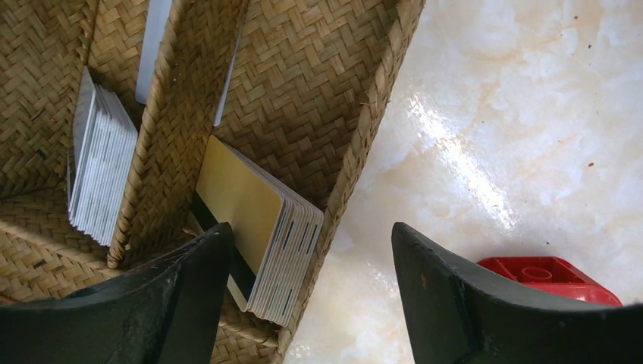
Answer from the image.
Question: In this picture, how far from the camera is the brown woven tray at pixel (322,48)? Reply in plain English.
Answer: 17.5 cm from the camera.

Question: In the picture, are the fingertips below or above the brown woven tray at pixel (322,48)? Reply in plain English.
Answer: In the picture, the fingertips are below the brown woven tray at pixel (322,48).

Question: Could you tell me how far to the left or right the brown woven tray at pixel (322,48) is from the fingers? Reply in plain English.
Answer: 0.5 cm right to line up with the brown woven tray at pixel (322,48).

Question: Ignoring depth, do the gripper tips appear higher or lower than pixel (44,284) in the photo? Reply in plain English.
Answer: The gripper tips are higher in the photo.

